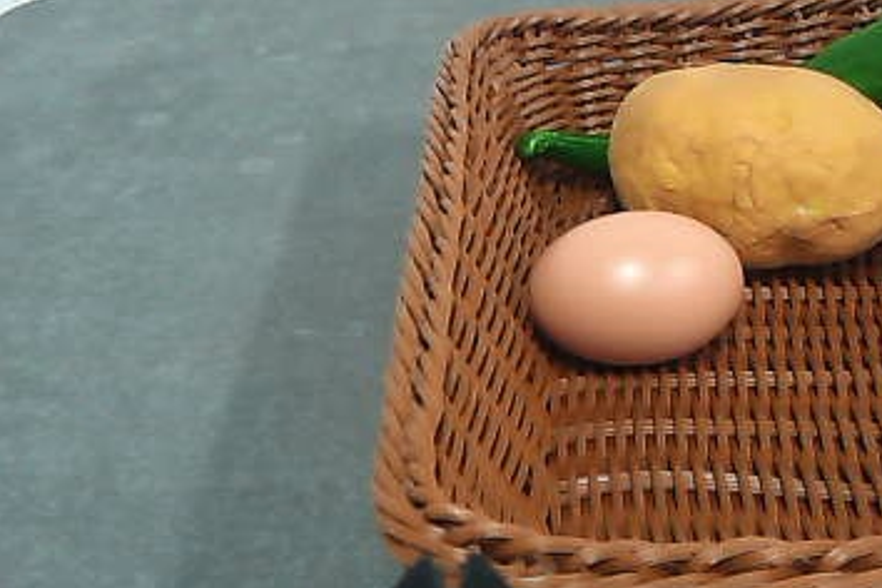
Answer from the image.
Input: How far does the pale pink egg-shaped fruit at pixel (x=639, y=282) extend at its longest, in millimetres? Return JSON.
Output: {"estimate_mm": 60}
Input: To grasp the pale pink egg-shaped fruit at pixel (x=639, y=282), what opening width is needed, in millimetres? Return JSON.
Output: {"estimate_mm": 42}
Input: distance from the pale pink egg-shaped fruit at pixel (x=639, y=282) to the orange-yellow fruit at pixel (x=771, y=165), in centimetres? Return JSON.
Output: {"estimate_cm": 5.7}
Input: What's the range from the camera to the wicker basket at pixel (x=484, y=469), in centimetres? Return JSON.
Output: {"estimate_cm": 25.5}
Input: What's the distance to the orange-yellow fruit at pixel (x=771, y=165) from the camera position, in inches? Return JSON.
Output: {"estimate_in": 12.8}
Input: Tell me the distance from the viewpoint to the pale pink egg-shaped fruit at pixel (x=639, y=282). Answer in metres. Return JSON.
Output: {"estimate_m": 0.305}
